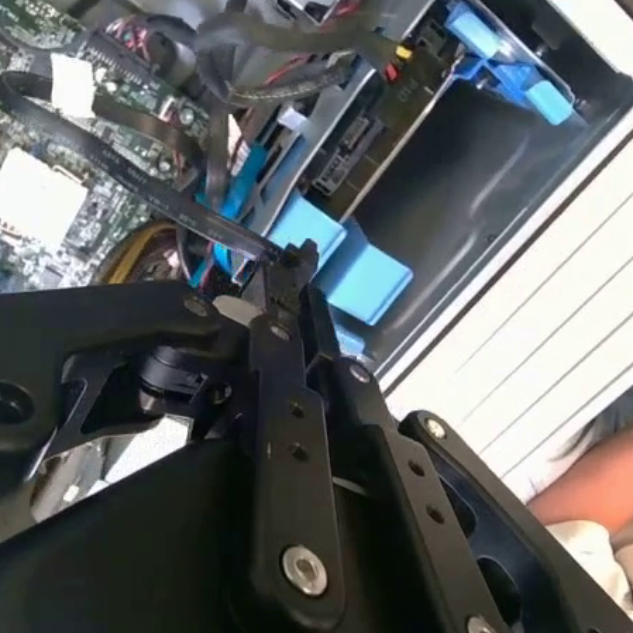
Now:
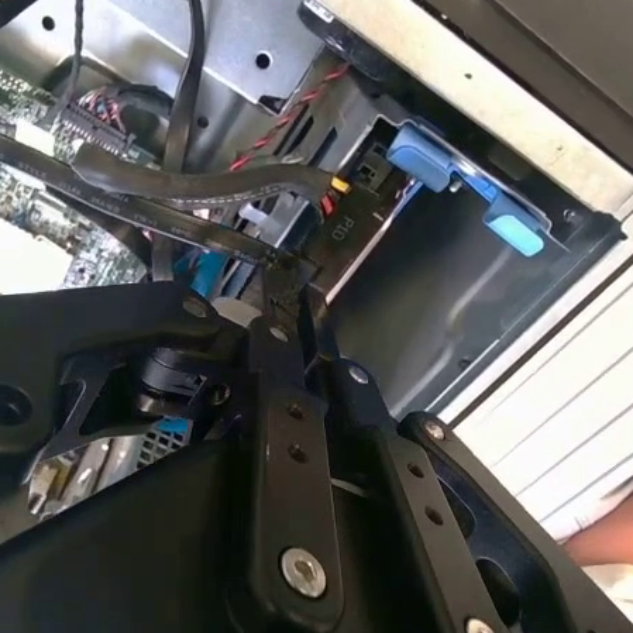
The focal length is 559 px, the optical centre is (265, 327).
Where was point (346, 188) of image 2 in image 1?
[409, 55]
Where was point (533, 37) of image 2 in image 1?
out of view
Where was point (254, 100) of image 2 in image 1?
[300, 7]
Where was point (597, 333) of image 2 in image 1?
[565, 280]
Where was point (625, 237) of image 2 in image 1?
out of view
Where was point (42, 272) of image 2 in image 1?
[56, 207]
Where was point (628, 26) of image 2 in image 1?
out of view
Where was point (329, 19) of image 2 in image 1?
out of view
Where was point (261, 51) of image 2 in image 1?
out of view
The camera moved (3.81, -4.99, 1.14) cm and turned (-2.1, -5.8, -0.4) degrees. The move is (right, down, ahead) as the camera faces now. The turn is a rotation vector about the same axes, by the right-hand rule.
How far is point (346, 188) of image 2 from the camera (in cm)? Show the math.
Match in image 1: (409, 55)
Lens distortion: small
Without the rotation = (409, 55) rotated by (2.1, 5.8, 0.4) degrees = (477, 21)
Parallax in y = 21 - 188 = -167 px
Pixels from centre = 21 - 327 = -306 px
Depth = (focal length * move down - pixels from centre * move ahead) / parallax = (559 * (-4.99) - (-306) * 1.14) / (-167) = (-2789.41 - (-348.84)) / (-167) = -2440.57 / (-167) = 14.6 cm
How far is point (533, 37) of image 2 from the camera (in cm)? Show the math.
Match in image 1: out of view, so can't triangulate
Depth ≈ 11.4 cm
